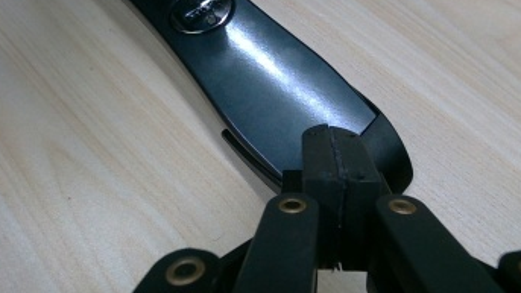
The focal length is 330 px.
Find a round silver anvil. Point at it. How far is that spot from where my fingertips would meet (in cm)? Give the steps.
Where the fingertips would meet: pixel (324, 154), depth ≈ 11.2 cm
Round silver anvil: pixel (202, 11), depth ≈ 13.8 cm
Forward = object depth - fingertip depth = 13.8 - 11.2 = 2.6 cm
Right of the fingertips ≈ -4.9 cm
Down from the fingertips ≈ -5.8 cm
Straight-line distance = sqrt(forward^2 + right^2 + down^2) = sqrt(2.6^2 + (-4.9)^2 + (-5.8)^2) = 8.0 cm
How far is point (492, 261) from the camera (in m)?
0.117
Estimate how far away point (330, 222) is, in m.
0.076
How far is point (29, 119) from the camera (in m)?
0.134
